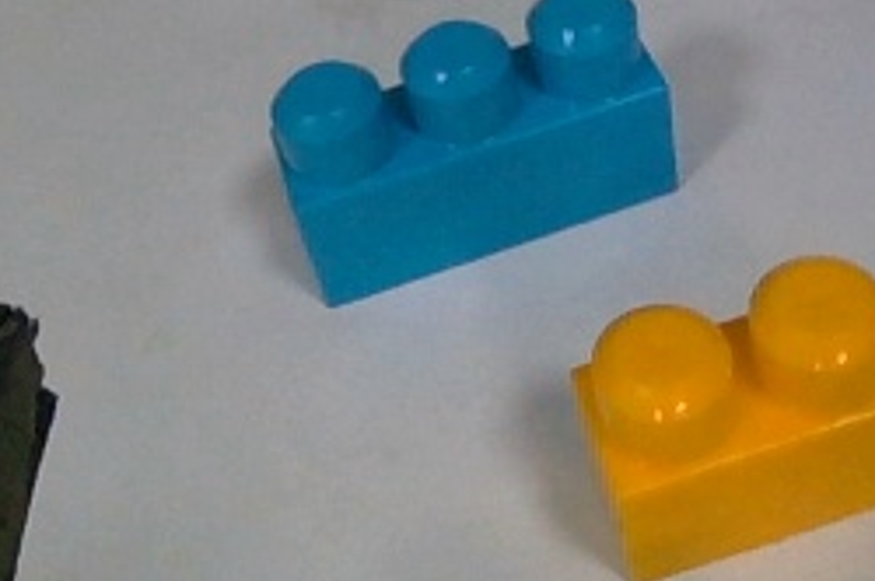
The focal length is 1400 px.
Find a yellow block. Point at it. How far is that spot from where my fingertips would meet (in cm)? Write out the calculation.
Where the fingertips would meet: pixel (606, 357), depth ≈ 10.2 cm
Yellow block: pixel (750, 414), depth ≈ 26.8 cm
Forward = object depth − fingertip depth = 26.8 − 10.2 = 16.6 cm
Right of the fingertips ≈ 4.5 cm
Down from the fingertips ≈ 4.1 cm
Distance = √(forward² + right² + down²) = √(16.6² + 4.5² + 4.1²) = 17.7 cm
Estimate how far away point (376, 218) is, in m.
0.337
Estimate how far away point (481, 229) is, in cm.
35.0
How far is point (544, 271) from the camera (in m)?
0.351
